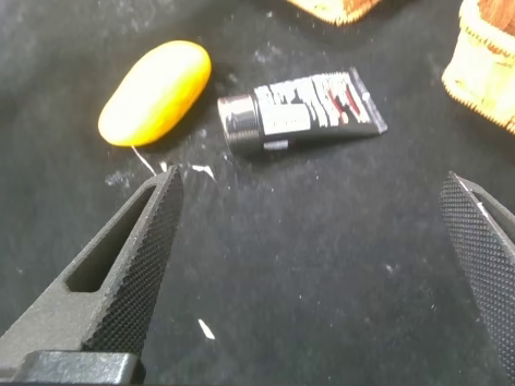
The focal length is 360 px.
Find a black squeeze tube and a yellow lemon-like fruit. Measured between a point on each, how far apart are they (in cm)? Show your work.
Black squeeze tube: at (312, 108), depth ≈ 28.4 cm
Yellow lemon-like fruit: at (162, 86), depth ≈ 31.0 cm
Gap in the image plane ≈ 13.2 cm
Depth gap = 31.0 − 28.4 = 2.6 cm
Distance = √(gap in the image plane² + depth gap²) = √(13.2² + 2.6²) = 13.5 cm
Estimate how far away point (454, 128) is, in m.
0.279
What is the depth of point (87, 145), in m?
0.353
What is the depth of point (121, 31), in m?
0.423
